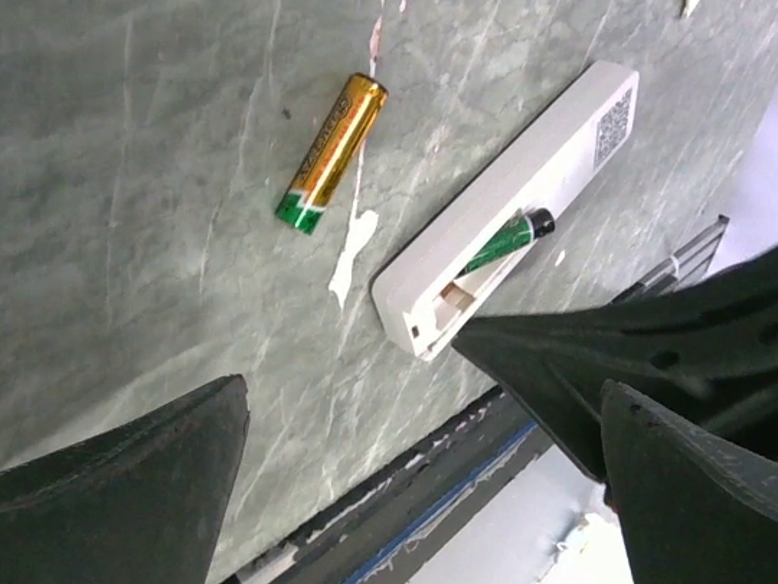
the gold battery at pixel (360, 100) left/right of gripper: left
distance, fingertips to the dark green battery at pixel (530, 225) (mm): 105
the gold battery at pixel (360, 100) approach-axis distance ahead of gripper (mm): 60
